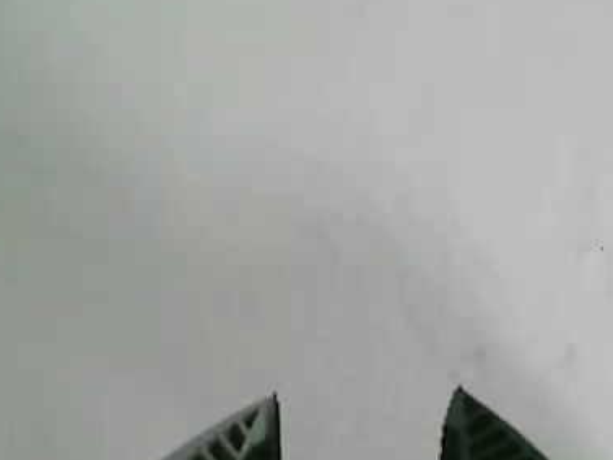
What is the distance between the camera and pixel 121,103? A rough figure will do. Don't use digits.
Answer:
thirty-four centimetres
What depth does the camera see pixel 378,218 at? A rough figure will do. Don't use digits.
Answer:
thirty-one centimetres
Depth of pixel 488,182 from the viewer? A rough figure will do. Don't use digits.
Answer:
thirty-one centimetres
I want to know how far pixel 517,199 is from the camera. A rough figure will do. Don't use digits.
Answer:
thirty-one centimetres
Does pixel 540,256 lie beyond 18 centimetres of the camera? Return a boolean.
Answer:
true
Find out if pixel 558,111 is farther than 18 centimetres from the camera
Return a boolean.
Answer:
true
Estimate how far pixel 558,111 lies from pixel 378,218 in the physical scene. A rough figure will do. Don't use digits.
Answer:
nine centimetres
